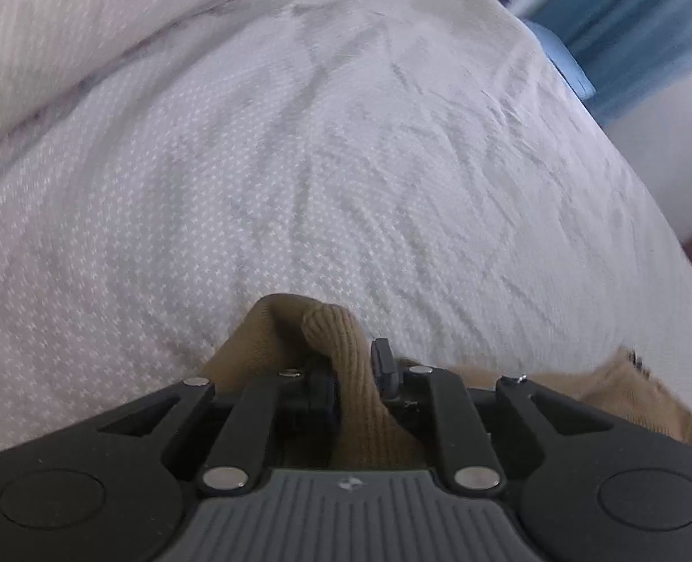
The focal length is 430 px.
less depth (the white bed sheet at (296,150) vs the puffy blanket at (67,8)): the puffy blanket
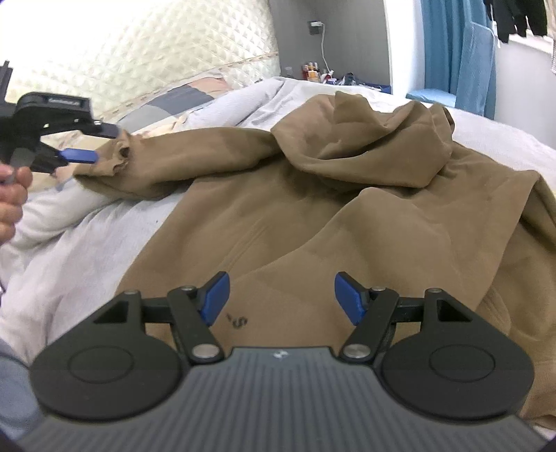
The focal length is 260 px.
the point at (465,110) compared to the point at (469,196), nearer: the point at (469,196)
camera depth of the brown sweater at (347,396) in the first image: 0.109 meters
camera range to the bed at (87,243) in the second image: 0.388 meters
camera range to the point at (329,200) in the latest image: 0.367 meters
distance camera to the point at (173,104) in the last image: 0.783 meters
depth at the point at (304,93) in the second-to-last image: 0.288 meters
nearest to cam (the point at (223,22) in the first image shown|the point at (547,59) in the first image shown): the point at (223,22) in the first image shown
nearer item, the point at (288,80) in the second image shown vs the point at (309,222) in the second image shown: the point at (309,222) in the second image shown
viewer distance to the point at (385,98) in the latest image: 0.724 meters
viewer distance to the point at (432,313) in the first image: 0.269 meters
